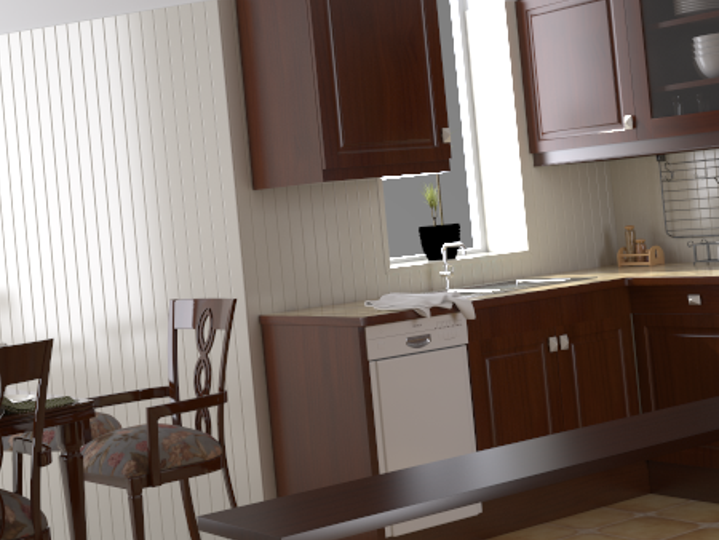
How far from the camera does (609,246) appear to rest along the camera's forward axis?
6.07 metres

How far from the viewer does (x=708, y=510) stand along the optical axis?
5.02 metres

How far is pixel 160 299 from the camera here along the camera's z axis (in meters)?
5.10

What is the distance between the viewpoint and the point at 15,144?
17.3ft

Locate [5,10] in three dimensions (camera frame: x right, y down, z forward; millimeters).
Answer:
(-1346, -987, 5269)

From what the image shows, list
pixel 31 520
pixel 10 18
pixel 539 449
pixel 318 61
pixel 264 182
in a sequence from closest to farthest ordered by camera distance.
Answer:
pixel 539 449 → pixel 31 520 → pixel 318 61 → pixel 264 182 → pixel 10 18

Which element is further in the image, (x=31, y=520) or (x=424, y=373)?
(x=424, y=373)

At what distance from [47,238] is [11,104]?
0.53 meters

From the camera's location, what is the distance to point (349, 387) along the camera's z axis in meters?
4.63

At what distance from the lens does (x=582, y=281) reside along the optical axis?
5.21 meters

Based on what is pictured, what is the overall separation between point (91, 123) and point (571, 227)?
2.06m

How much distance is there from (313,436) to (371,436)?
310 millimetres

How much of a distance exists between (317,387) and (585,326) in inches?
41.2

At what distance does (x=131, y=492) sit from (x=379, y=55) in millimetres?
1802

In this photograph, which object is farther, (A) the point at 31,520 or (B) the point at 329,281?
(B) the point at 329,281

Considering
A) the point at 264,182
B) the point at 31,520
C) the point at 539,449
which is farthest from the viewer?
the point at 264,182

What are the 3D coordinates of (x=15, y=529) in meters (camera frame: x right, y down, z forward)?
(-0.76, 0.57, 3.13)

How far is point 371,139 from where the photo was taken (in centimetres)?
476

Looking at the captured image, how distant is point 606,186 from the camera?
607 cm

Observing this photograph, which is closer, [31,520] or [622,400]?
[31,520]

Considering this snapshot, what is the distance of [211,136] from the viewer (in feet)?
16.3

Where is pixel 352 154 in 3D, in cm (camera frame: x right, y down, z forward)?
(-2, -39, 471)

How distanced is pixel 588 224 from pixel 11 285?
7.86ft
